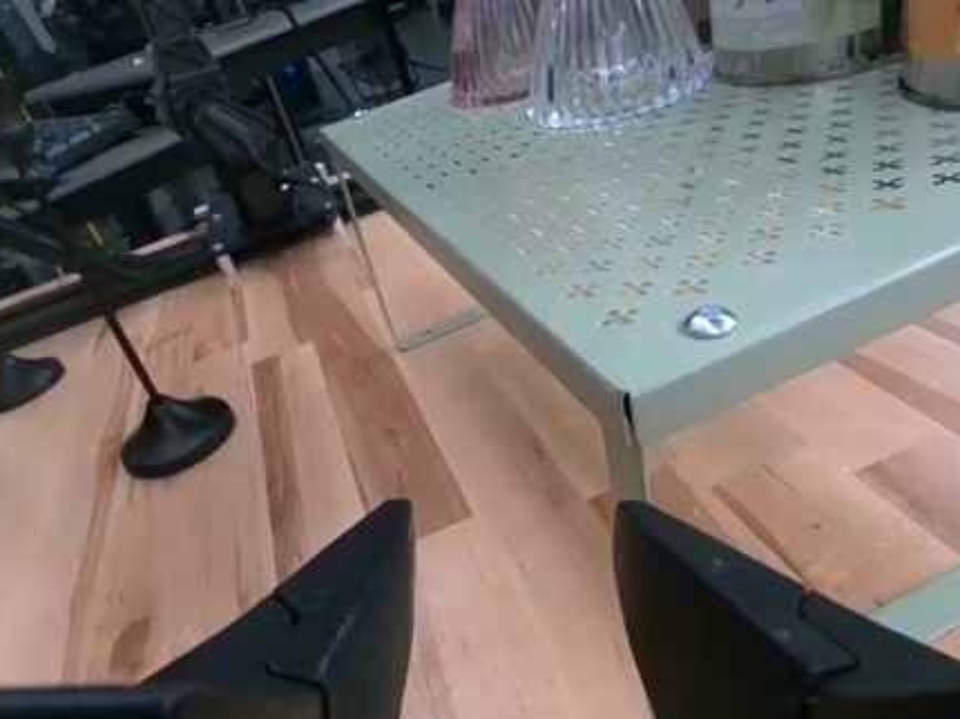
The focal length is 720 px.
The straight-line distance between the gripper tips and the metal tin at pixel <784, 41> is 200 millimeters.
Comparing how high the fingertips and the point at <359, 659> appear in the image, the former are higher.
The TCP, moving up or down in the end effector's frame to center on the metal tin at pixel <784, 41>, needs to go 84 millimeters up.
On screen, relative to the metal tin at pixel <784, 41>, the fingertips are lower.
